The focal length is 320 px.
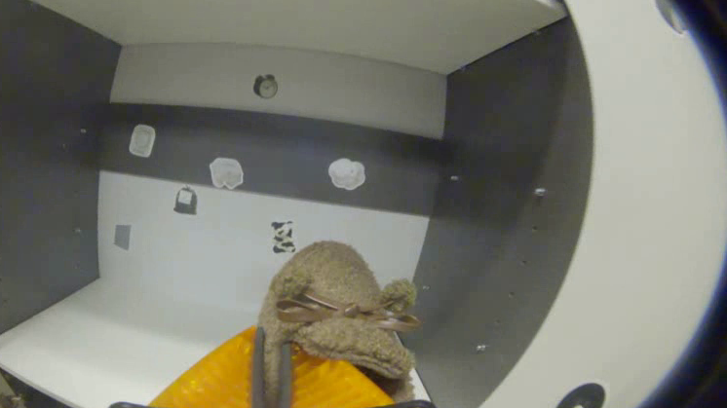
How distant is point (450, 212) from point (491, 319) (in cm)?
16.8

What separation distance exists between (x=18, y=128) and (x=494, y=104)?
494mm

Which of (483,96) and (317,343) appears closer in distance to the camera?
(317,343)

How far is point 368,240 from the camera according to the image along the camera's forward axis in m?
0.42

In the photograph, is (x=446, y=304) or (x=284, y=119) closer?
(x=446, y=304)

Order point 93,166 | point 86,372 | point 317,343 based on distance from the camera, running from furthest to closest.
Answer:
point 93,166 → point 86,372 → point 317,343

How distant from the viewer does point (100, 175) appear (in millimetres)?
330

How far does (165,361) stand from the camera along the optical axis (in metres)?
0.25

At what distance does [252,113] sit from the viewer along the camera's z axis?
367 millimetres

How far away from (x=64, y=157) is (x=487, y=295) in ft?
1.64

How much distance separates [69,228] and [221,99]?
0.963 ft

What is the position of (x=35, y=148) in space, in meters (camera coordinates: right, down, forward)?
(-0.339, -0.070, 0.185)

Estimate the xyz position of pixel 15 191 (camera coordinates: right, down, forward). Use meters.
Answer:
(-0.341, -0.013, 0.162)

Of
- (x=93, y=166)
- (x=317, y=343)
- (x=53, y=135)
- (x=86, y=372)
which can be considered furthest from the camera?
(x=93, y=166)

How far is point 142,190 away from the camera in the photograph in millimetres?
349

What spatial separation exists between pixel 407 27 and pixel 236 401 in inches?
14.25

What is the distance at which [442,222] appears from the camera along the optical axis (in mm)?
392

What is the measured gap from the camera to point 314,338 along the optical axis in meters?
0.12

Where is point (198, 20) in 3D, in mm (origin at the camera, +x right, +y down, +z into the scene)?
(-174, -249, 268)

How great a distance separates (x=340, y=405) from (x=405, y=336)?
36.3cm

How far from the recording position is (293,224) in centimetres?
39.8

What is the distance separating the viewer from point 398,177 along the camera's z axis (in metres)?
0.42

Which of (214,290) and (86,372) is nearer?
(86,372)
